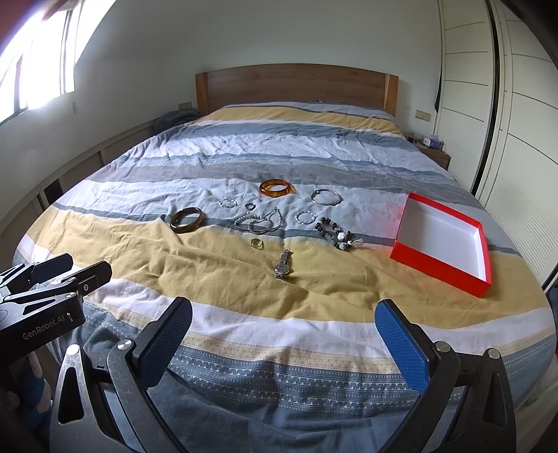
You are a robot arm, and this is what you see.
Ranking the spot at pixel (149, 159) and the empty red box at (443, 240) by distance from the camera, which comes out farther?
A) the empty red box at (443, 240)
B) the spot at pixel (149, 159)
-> B
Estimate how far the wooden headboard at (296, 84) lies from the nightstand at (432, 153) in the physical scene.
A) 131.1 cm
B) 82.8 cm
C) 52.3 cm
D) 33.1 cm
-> A
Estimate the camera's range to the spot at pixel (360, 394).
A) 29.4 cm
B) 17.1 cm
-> B
